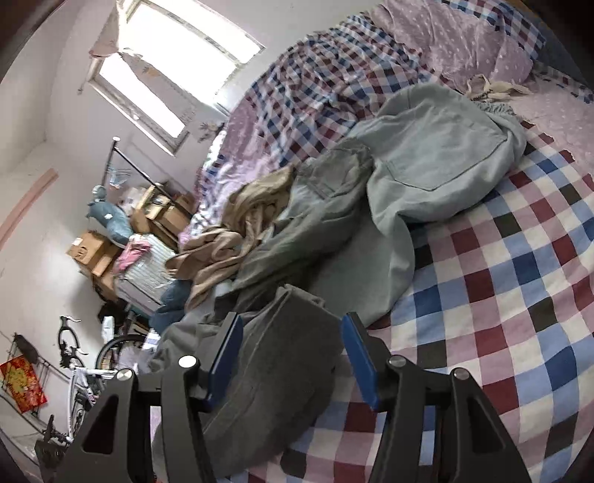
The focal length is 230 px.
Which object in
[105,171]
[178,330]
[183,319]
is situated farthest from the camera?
[105,171]

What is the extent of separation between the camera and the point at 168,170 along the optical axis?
1403mm

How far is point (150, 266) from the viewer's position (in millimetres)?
1207

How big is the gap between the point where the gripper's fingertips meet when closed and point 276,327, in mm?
17

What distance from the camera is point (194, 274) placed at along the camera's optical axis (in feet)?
1.553

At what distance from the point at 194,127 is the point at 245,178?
664 mm

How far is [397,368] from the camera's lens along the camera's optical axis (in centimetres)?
7.1

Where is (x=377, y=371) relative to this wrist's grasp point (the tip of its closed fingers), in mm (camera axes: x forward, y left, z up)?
(-57, -30, -5)

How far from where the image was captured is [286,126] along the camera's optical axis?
1.901 feet

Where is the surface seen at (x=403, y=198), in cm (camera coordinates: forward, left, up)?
(22.4, -12.1, 6.5)

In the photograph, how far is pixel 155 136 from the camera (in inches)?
48.54

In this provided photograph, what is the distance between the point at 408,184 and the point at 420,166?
0.039m

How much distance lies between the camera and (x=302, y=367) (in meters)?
0.146

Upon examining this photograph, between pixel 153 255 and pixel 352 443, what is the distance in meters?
1.464

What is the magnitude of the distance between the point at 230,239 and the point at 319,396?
1.202 ft

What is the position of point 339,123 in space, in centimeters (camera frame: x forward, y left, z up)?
(47.3, -11.2, 32.3)

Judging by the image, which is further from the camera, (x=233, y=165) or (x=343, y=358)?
(x=233, y=165)

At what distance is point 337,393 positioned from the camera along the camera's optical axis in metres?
0.158

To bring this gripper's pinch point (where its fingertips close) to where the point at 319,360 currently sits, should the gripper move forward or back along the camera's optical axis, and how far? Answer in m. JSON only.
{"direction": "forward", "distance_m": 0.022}

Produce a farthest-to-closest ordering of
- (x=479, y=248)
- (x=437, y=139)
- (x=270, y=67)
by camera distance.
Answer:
(x=270, y=67) > (x=437, y=139) > (x=479, y=248)

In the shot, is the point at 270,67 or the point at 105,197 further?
the point at 105,197

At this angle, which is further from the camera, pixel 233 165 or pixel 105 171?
pixel 105 171

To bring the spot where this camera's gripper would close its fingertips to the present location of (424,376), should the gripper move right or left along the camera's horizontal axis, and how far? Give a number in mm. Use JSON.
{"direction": "right", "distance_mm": 48}

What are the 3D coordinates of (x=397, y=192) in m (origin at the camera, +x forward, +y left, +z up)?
(0.241, -0.122, 0.077)

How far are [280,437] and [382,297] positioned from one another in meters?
0.150

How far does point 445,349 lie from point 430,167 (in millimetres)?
219

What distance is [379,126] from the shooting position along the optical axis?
1.117 feet
